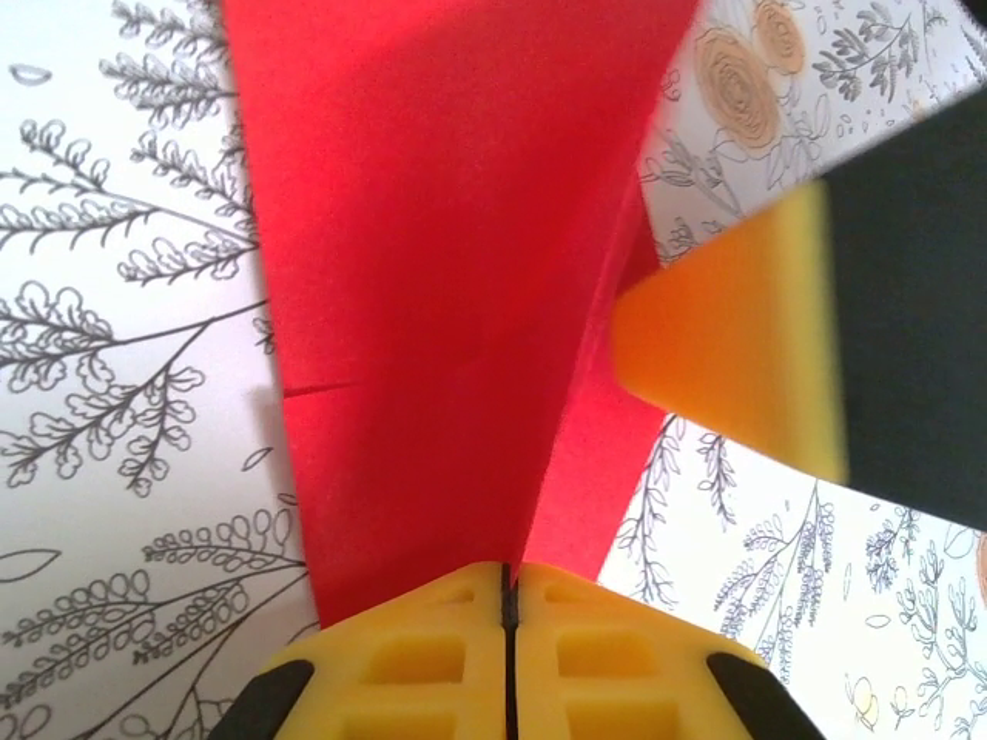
The up/down offset of the red paper sheet near (443,147) from the tool axis, in the gripper frame, is 2.4in up.
The left/right gap between the gripper fingers and the red paper sheet near (443,147) measures 0.5in left.
Projected onto the approach axis, the distance from the fingertips to the red paper sheet near (443,147) comes to 1.9in.
